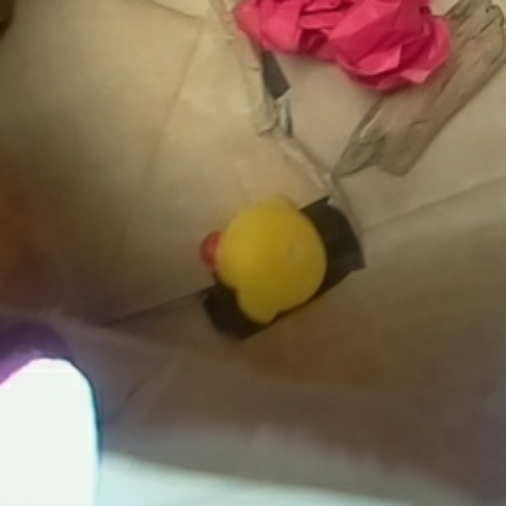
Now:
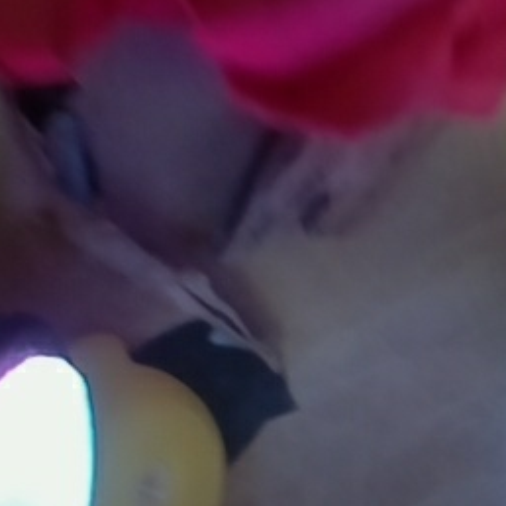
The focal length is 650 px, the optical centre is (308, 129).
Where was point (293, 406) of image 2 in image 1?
[364, 266]
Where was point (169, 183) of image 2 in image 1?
[320, 137]
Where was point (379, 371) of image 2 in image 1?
[410, 253]
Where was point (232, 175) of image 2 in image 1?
[348, 137]
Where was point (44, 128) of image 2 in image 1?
[273, 103]
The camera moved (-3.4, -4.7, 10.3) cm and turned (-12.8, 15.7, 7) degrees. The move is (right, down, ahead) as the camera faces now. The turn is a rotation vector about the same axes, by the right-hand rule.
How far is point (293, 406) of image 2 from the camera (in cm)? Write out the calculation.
Match in image 1: (364, 266)
Lens distortion: small
Corrected for the turn = (364, 266) rotated by (12.8, -15.7, -7) degrees = (192, 122)
Shift in y = 122 − 406 = -284 px
Pixels from centre = 122 − 129 = -7 px
Depth = (focal length × move down − pixels from centre × move ahead) ÷ shift = (650 × (-4.7) − (-7) × 10.3) ÷ (-284) = (-3055 − (-72.1)) ÷ (-284) = -2982.9 ÷ (-284) = 10.5 cm
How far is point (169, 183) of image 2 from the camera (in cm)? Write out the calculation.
Match in image 1: (320, 137)
Lens distortion: small
Corrected for the turn = (320, 137) rotated by (12.8, -15.7, -7) degrees = (128, -3)
Shift in y = -3 − 183 = -186 px
Pixels from centre = -3 − 129 = -132 px
Depth = (focal length × move down − pixels from centre × move ahead) ÷ shift = (650 × (-4.7) − (-132) × 10.3) ÷ (-186) = (-3055 − (-1359.6)) ÷ (-186) = -1695.4 ÷ (-186) = 9.1 cm
